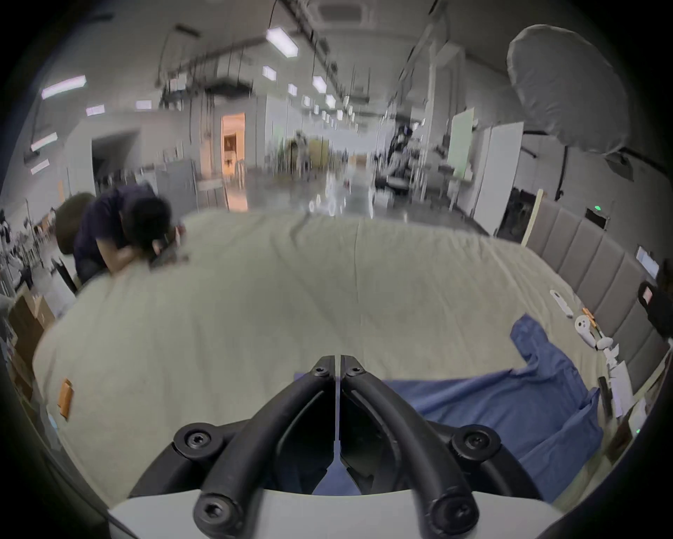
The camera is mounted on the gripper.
**Question:** Which is farther from the spot the photo was taken from, point <371, 255> or point <418, 289>? Tell me briefly.
**Answer:** The farther one is point <371, 255>.

**Question:** Next: point <478, 127> or point <212, 396>, which is closer to the camera? Tell me briefly.
**Answer:** Point <212, 396>.

**Question:** Looking at this photo, would you say point <183, 201> is nearer to the camera than point <257, 225>? Answer yes or no.
**Answer:** No.

**Question:** Distance of point <278, 360> from the lens? Tell me briefly.
**Answer:** Roughly 282 mm.

**Question:** How far from point <478, 127> is point <278, 360>? Tell me briefly.
**Answer:** Somewhere around 4525 mm.

